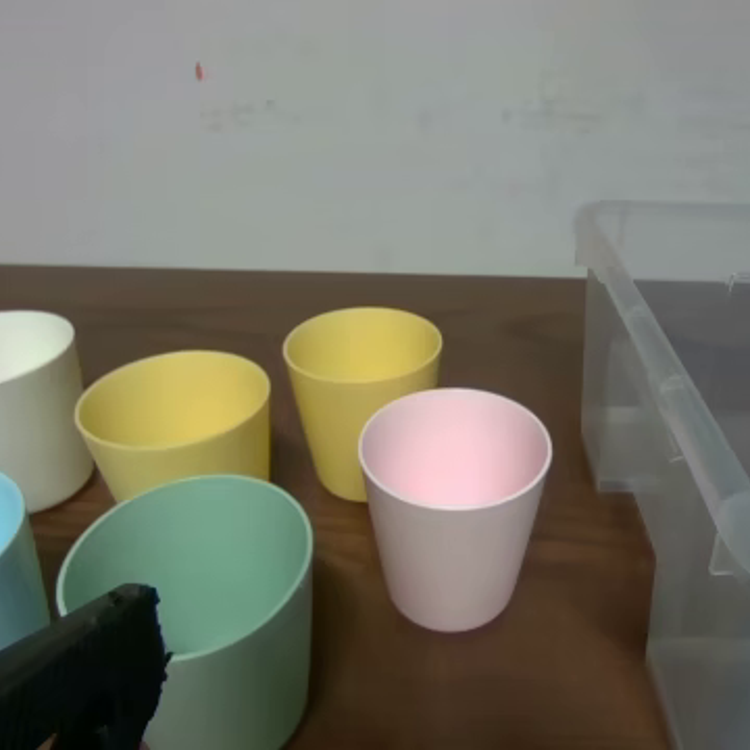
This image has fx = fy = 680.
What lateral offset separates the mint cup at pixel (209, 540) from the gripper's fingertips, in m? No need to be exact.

left 0.10 meters

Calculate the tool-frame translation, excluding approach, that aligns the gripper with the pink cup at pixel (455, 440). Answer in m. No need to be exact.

left 0.01 meters, down 0.09 meters

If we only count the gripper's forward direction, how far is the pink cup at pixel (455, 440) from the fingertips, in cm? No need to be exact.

19 centimeters

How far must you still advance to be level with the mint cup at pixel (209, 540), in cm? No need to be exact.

13 centimeters

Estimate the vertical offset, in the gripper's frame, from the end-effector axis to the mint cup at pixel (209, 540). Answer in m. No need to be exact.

down 0.09 meters

